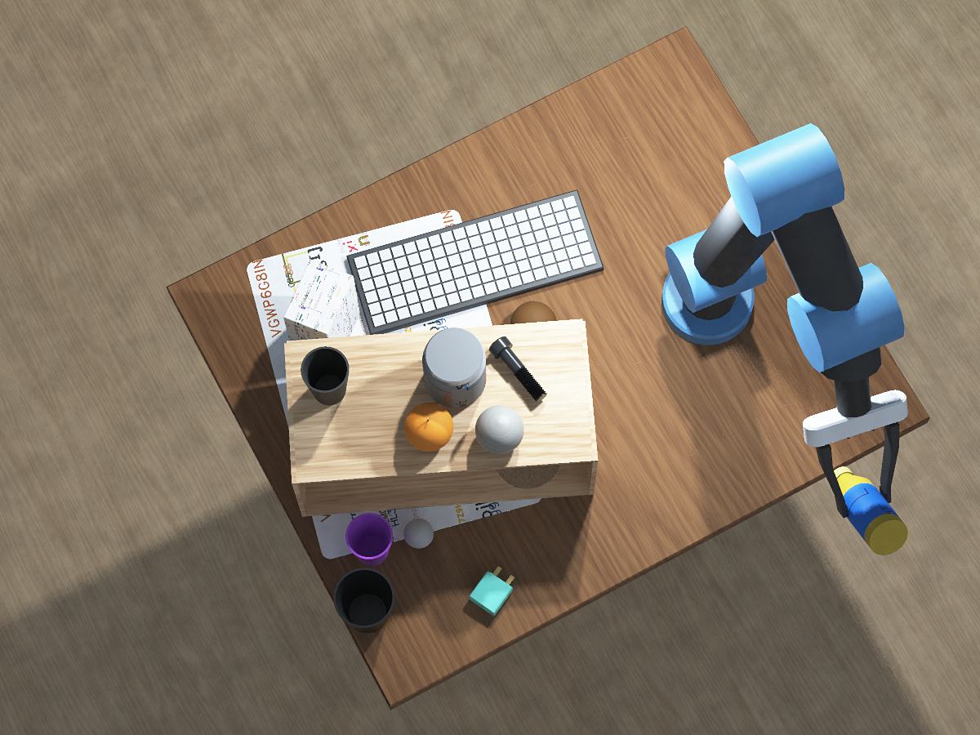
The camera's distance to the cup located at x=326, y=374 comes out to 11.3 feet.
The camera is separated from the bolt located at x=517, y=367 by 11.2 feet.
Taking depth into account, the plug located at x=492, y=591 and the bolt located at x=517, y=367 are 1.1 feet apart.
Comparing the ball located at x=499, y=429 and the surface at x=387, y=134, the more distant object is the surface at x=387, y=134.
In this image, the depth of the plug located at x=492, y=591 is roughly 11.5 feet.
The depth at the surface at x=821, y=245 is 9.8 feet.
